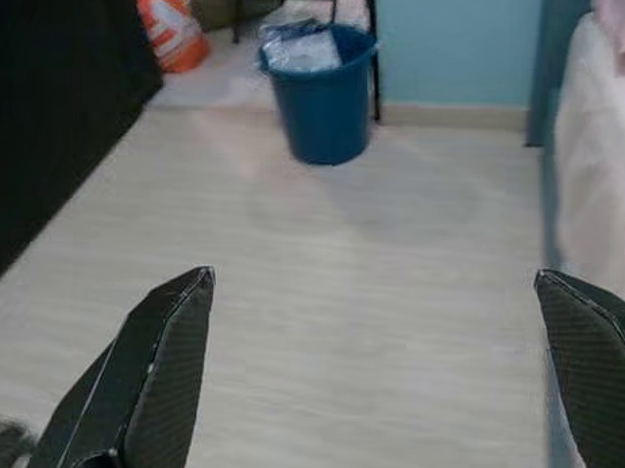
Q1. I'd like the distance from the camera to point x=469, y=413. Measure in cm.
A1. 87.0 centimetres

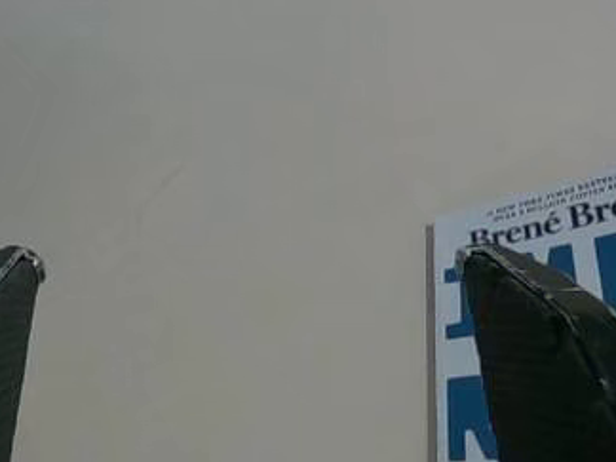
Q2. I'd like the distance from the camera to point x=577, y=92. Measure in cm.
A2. 51.6 centimetres

